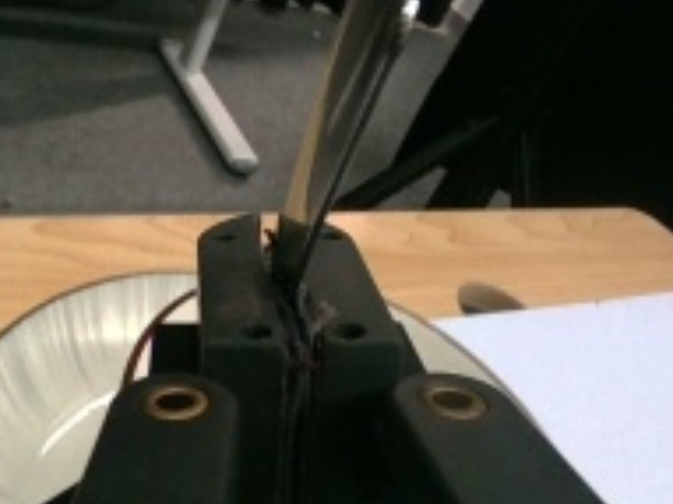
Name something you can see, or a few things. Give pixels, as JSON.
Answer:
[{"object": "spoon", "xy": [350, 100]}]

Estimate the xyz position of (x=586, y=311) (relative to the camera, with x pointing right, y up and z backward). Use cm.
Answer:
(12.5, -3.1, -42.1)

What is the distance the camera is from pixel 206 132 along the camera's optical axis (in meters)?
1.649

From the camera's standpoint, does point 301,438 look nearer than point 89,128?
Yes

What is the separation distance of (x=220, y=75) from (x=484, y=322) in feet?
5.309

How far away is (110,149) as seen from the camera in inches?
57.24

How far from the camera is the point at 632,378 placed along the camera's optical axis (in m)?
0.392

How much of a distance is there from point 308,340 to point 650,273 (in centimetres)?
49.5

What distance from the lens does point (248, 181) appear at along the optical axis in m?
1.573

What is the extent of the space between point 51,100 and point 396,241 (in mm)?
1257

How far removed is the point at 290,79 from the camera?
6.653 ft

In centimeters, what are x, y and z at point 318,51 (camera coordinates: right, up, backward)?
(-5.9, 58.5, -226.0)

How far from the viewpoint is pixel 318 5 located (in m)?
2.467

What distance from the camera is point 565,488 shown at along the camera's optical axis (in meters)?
0.066

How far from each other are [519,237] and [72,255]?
29.1cm

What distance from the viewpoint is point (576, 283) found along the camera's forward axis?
0.486m

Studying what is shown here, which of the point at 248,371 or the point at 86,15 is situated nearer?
the point at 248,371

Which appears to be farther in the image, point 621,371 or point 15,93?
point 15,93
